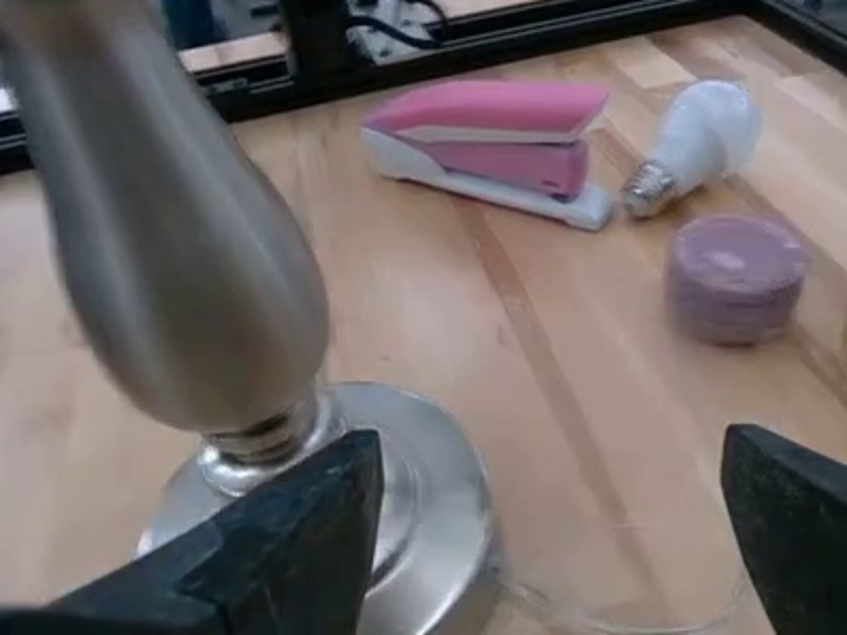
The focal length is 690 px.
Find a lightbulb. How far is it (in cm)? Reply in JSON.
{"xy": [696, 128], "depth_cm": 38.3}
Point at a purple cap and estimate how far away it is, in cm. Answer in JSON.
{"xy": [734, 269], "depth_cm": 30.7}
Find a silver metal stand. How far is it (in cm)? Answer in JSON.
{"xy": [216, 335], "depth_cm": 15.6}
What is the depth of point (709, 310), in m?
0.31
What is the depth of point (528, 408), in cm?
31.1
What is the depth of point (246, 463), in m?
0.20
